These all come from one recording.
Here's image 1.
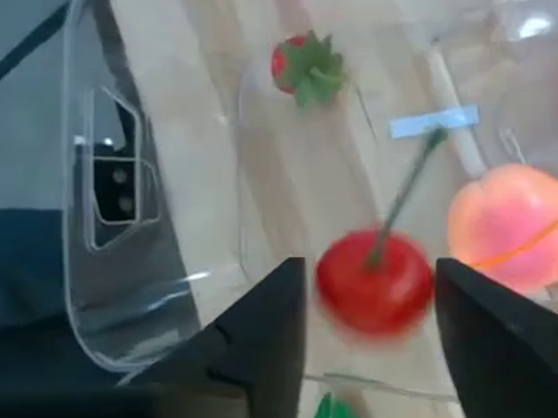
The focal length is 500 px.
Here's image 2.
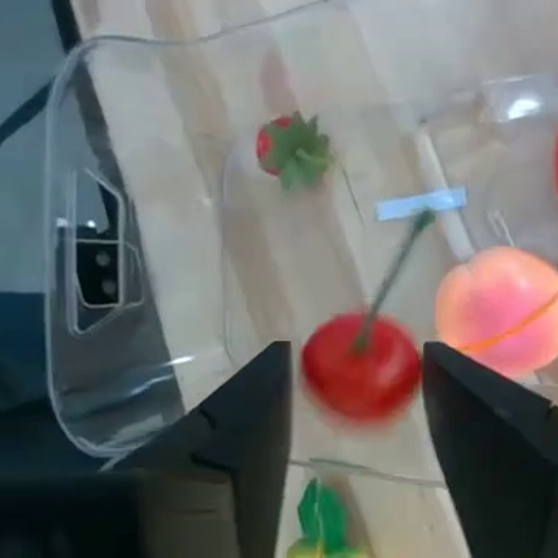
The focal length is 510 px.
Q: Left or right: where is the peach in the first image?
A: right
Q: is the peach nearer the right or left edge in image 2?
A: right
